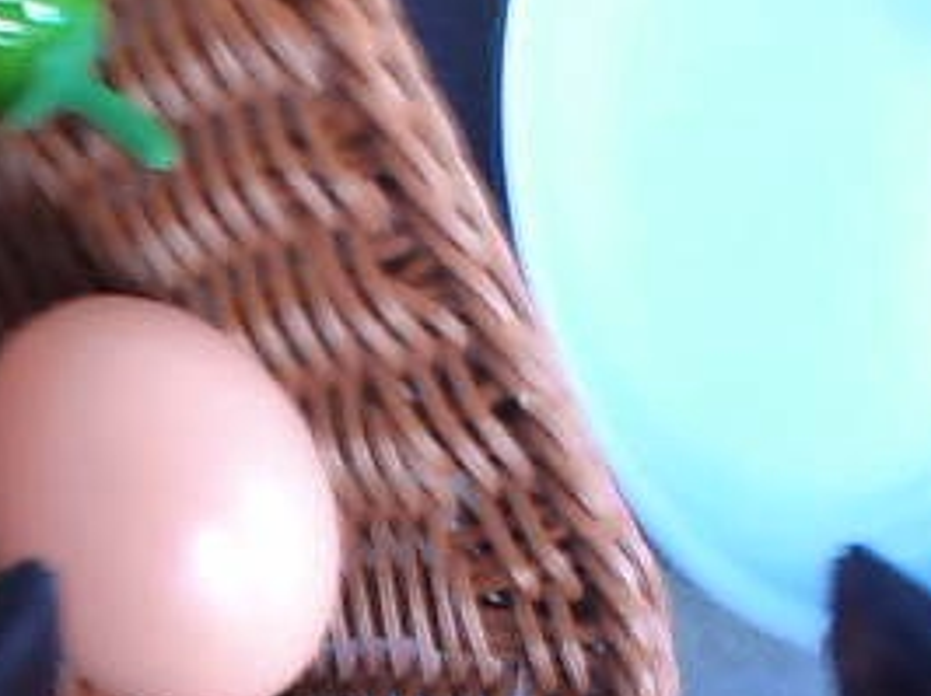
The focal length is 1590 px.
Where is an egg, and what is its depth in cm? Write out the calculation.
Location: (155, 501)
Endpoints: (24, 325), (293, 683)
Size in pixels = √((293 − 24)² + (683 − 325)²) = 448 px
True size ≈ 6.0 cm
Depth = focal length × true size / size in pixels = 1590 × 6.0 / 448 = 21.3 cm
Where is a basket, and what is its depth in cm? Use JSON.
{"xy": [320, 215], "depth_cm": 22.7}
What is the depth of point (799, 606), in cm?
31.3
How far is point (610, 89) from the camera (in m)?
0.326
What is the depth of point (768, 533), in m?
0.325
